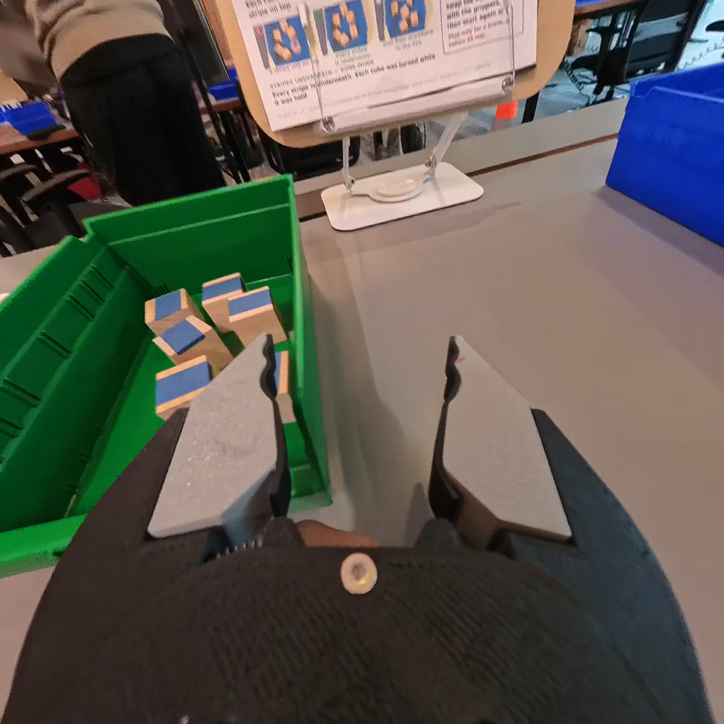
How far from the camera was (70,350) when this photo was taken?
0.806 ft

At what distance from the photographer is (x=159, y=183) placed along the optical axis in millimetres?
1017

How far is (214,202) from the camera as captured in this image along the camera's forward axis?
0.306 meters

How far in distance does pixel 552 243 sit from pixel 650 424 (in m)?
0.223

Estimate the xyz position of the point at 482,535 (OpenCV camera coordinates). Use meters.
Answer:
(0.026, 0.037, 0.065)

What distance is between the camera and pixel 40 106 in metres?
1.705

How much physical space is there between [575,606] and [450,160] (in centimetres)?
64.3

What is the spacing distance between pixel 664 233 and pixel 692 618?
35.3 centimetres

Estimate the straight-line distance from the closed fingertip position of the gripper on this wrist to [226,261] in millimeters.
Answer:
266

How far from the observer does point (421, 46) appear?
299mm

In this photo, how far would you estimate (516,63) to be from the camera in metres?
0.313

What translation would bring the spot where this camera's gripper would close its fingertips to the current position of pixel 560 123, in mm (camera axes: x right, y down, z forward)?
(378, -438, 424)

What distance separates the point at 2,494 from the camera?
0.596ft

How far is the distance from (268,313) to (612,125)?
0.697 meters

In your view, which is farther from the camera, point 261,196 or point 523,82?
point 523,82

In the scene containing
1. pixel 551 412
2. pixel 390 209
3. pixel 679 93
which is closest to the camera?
pixel 551 412

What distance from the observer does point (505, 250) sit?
342 millimetres

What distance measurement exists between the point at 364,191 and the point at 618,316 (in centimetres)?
38.9

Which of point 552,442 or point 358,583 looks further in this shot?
point 552,442

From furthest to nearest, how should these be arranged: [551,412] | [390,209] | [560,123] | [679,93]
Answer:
[560,123], [390,209], [679,93], [551,412]

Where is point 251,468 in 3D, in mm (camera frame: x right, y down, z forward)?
(-26, 25, 71)

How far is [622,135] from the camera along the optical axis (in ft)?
1.184

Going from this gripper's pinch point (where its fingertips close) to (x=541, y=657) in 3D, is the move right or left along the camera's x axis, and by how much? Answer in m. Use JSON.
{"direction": "right", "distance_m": 0.025}

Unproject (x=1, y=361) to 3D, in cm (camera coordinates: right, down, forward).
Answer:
(-23.9, -0.1, 20.1)

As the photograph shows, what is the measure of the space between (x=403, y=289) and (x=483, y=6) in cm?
27.6

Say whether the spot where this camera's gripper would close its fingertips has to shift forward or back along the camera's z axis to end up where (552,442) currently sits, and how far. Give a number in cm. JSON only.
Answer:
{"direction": "back", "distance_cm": 7.4}
